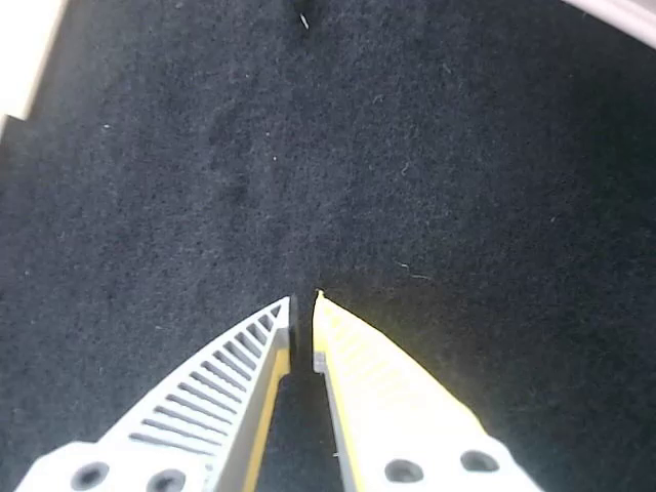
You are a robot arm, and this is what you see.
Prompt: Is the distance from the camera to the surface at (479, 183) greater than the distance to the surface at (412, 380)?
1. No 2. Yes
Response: 2. Yes

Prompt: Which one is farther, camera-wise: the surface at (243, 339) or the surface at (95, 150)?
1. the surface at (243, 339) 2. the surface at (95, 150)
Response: 2. the surface at (95, 150)

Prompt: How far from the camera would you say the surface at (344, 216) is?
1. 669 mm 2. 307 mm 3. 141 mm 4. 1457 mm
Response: 3. 141 mm

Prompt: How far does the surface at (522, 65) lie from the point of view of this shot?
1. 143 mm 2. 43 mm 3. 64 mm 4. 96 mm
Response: 1. 143 mm

